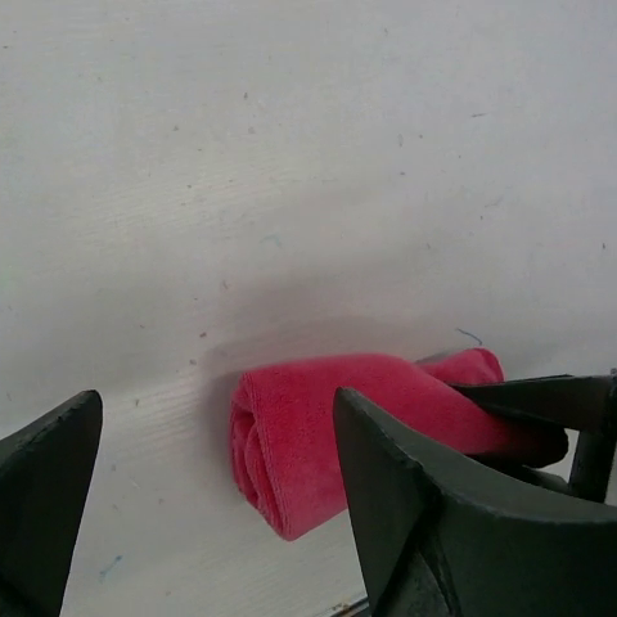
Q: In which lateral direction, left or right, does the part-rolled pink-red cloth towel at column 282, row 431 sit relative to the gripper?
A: Right
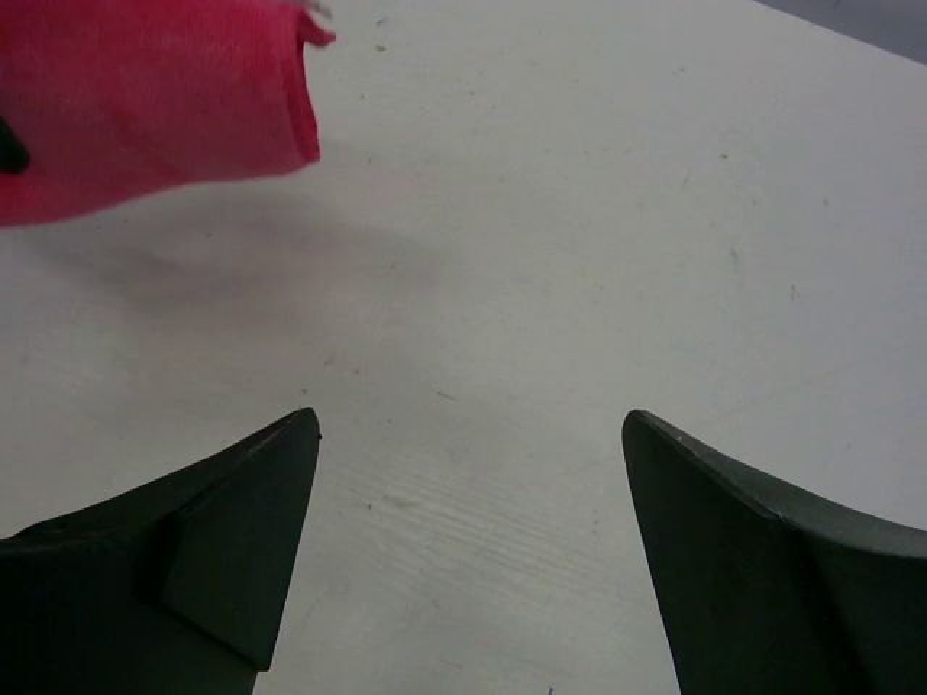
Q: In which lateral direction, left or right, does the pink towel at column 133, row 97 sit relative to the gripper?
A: Left
